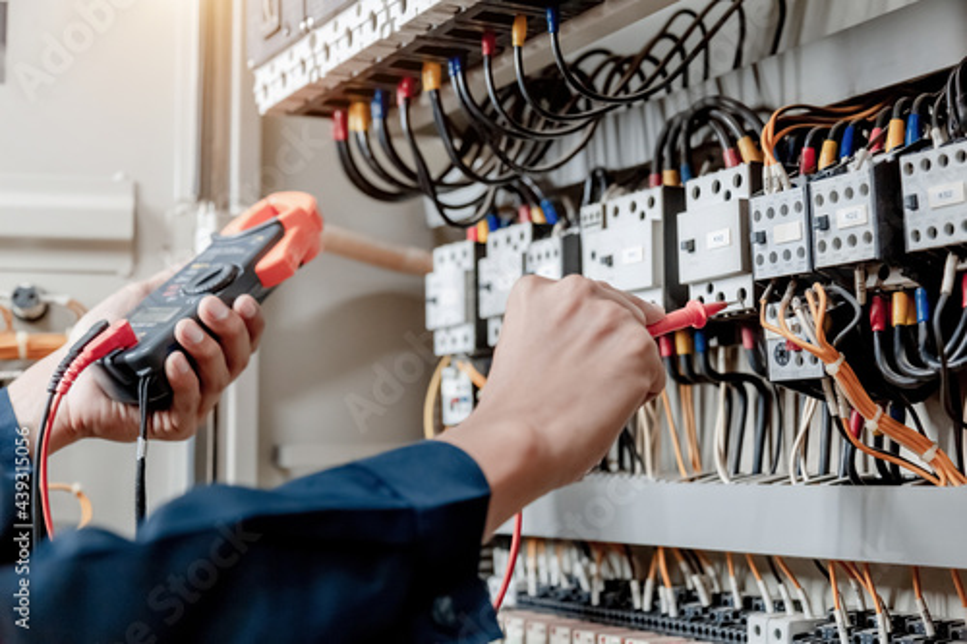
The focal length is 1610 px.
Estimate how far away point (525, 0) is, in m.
1.006
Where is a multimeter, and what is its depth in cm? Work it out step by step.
Position in the image: (219, 277)
Edges: (103, 387), (314, 198)
Apparent size = sqrt((314 - 103)^2 + (387 - 198)^2) = 283 px
Actual size ≈ 18.6 cm
Distance from the camera = focal length * actual size / apparent size = 1610 * 18.6 / 283 = 105.8 cm
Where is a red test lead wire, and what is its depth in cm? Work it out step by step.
Position in the image: (66, 381)
Edges: (47, 532), (118, 320)
Apparent size = sqrt((118 - 47)^2 + (532 - 320)^2) = 224 px
Actual size ≈ 13.3 cm
Distance from the camera = focal length * actual size / apparent size = 1610 * 13.3 / 224 = 95.6 cm
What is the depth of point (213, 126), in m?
1.336
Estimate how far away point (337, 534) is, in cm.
66.5
